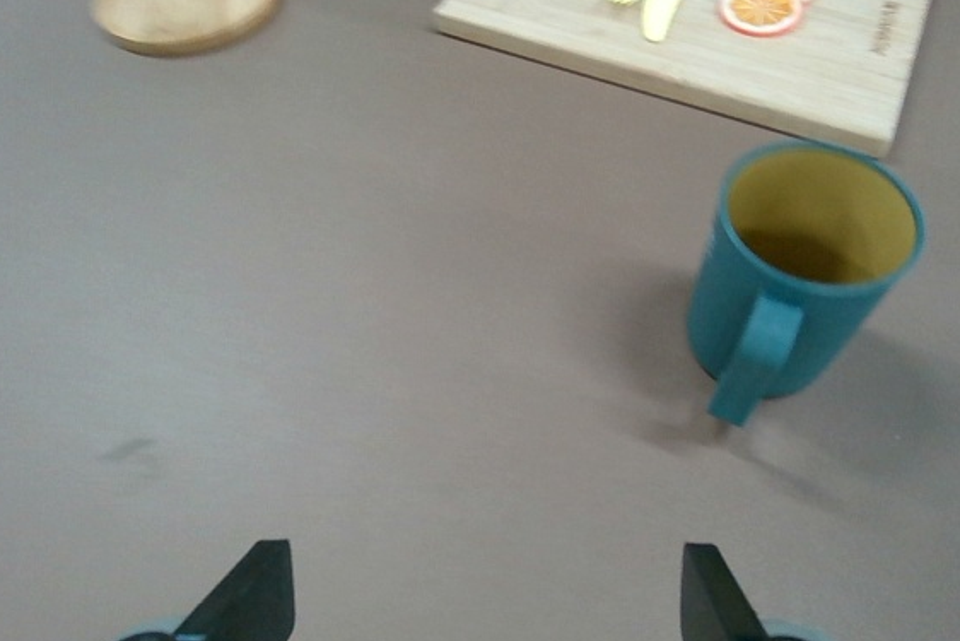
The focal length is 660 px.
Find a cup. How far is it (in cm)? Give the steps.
Pixel: (817, 228)
Edge pixels: (699, 362), (870, 158)
Size in pixels = √((870 − 699)² + (362 − 158)²) = 266 px
Actual size ≈ 11.9 cm
Depth = focal length × actual size ÷ size in pixels = 660 × 11.9 ÷ 266 = 29.5 cm
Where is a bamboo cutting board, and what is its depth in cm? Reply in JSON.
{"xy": [827, 79], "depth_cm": 44.0}
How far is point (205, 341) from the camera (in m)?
0.35
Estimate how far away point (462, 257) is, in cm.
38.0
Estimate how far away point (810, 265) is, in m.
0.33
